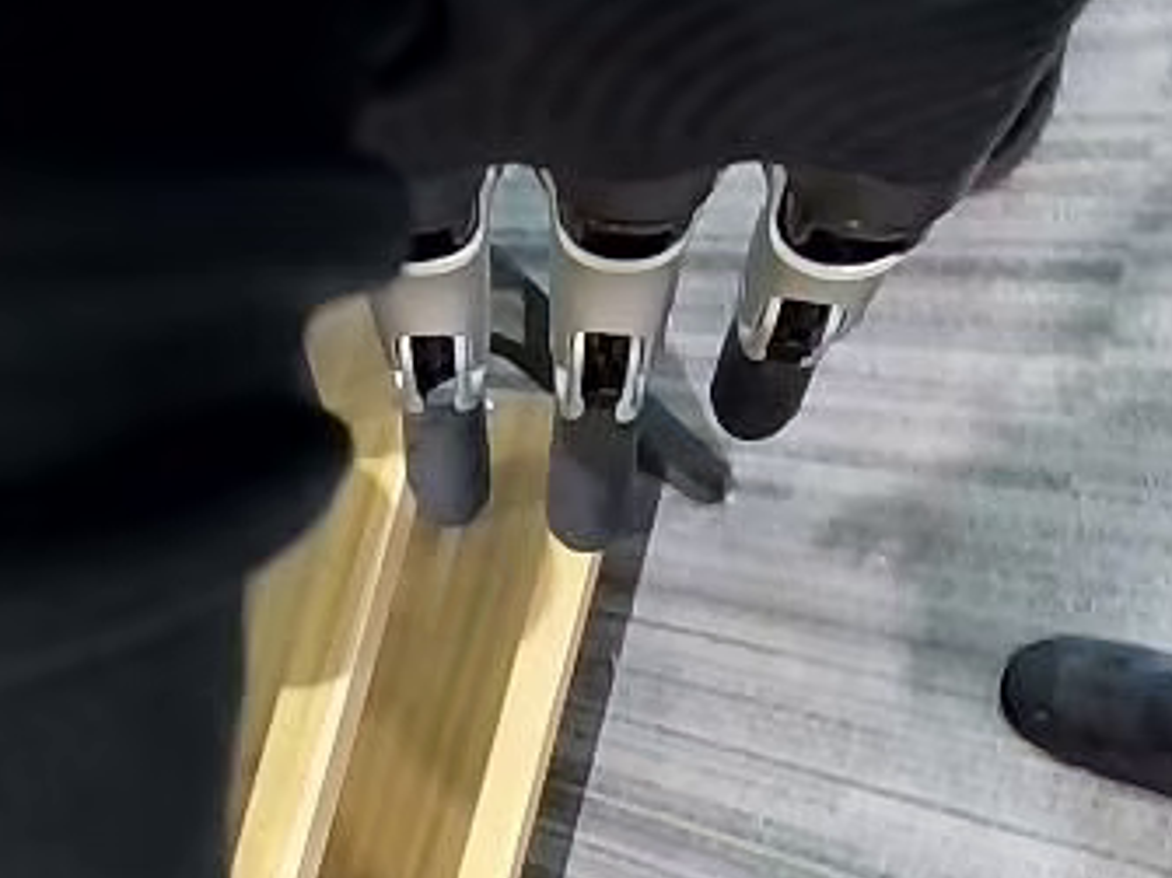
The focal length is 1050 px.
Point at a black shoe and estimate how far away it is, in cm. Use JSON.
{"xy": [1145, 718], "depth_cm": 48.0}
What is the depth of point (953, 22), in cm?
6.4
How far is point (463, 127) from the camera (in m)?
0.066
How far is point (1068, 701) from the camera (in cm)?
50.1
